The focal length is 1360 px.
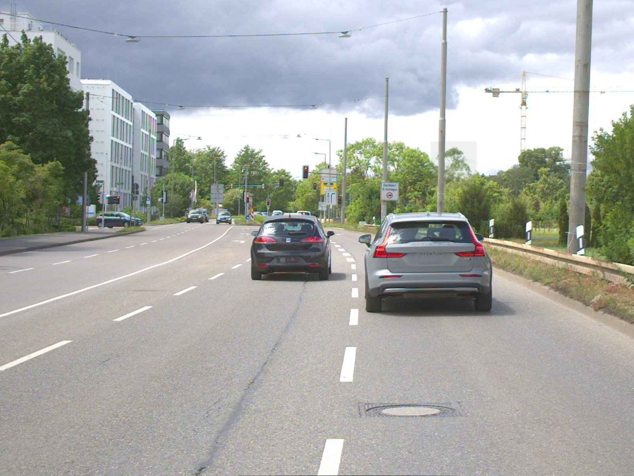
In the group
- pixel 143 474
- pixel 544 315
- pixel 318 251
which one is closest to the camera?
pixel 143 474

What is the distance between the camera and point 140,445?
8.75 metres

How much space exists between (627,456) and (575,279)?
14342mm

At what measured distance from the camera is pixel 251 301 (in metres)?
22.6

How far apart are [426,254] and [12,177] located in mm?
49362

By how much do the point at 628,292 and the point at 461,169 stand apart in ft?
131

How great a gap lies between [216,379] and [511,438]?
12.6ft

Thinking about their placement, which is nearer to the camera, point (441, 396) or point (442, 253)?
point (441, 396)

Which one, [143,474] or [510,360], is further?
[510,360]

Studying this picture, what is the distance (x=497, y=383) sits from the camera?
11.8m

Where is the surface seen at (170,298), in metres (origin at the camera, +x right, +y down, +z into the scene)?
(-2.54, 1.04, 23.58)

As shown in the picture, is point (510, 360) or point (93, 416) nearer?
point (93, 416)

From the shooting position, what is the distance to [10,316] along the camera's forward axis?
1923cm

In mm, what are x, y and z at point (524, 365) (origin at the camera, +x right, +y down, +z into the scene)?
(2041, 1241, 13307)

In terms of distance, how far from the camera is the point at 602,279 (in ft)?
70.9

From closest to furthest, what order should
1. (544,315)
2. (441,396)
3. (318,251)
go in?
(441,396)
(544,315)
(318,251)

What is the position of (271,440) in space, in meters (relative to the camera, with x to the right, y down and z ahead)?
(-0.30, 1.33, 8.97)

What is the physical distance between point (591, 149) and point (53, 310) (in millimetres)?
10821

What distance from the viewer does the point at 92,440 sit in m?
8.96

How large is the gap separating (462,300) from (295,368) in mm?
6386

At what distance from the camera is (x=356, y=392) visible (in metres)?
11.3

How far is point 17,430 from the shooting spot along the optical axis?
9331 mm

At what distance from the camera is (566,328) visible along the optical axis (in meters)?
17.3
